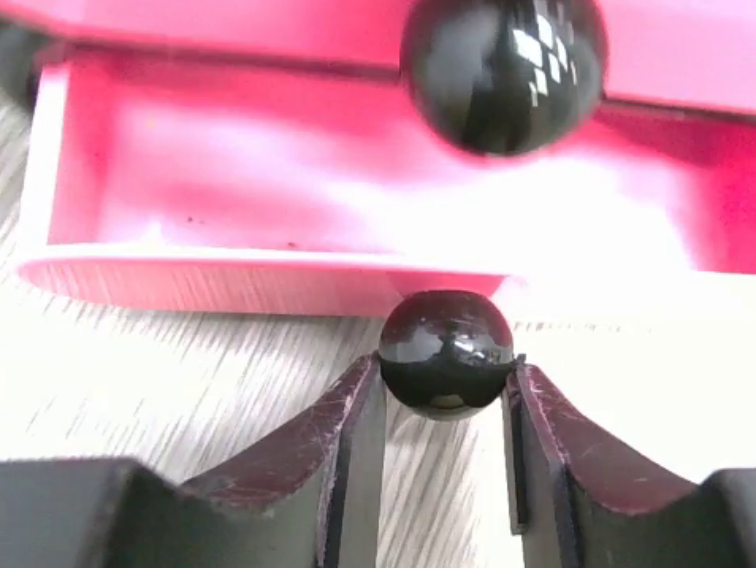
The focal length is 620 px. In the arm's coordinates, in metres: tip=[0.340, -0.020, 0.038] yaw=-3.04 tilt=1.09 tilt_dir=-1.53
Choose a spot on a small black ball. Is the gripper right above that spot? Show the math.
Small black ball: at (446, 349)
Where the gripper would land: (453, 383)
Error right in the picture ≈ -0.003 m
Error up in the picture ≈ 0.005 m
Picture right, in the arm's axes = (cos(yaw), sin(yaw)) = (cos(-3.04), sin(-3.04)) = (-0.995, -0.101)
Picture up, in the arm's axes = (-sin(yaw), cos(yaw)) = (0.101, -0.995)
Move = error right × picture right + error up × picture up = -0.003 × (-0.995, -0.101) + 0.005 × (0.101, -0.995) = (0.003, -0.005) m
Goal = tip + move = (0.340, -0.020) + (0.003, -0.005) = (0.343, -0.025) m
Length of the move = √(0.003² + (-0.005)²) = 0.006 m
Lined up (within 0.02 m)? 0.006 < 0.02, so yes
